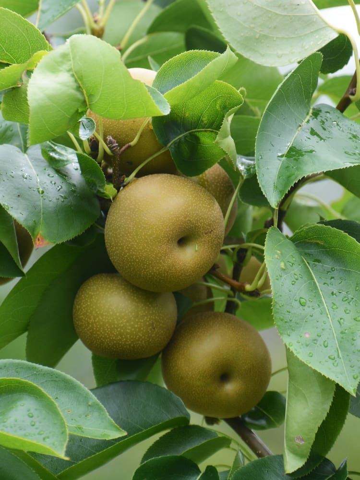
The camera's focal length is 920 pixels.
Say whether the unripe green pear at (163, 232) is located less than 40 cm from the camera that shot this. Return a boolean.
False
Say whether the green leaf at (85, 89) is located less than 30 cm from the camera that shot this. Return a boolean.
False
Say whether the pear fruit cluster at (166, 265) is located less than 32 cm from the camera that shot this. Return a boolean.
False
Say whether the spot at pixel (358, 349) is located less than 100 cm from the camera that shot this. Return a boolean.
True
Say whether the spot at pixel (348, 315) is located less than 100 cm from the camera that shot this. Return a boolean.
True
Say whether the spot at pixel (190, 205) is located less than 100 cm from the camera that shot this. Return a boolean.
True
